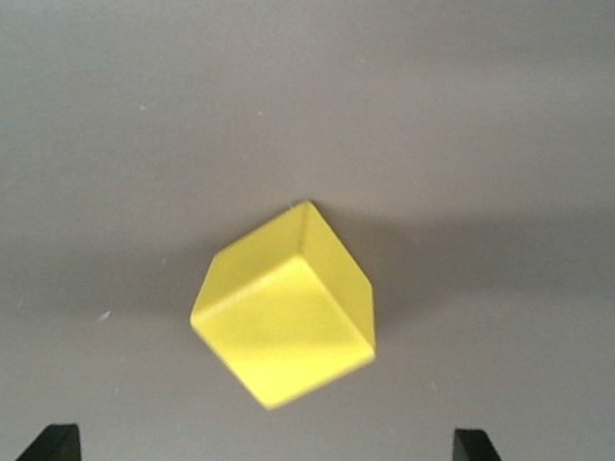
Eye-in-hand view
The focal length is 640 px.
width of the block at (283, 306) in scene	2.6 inches
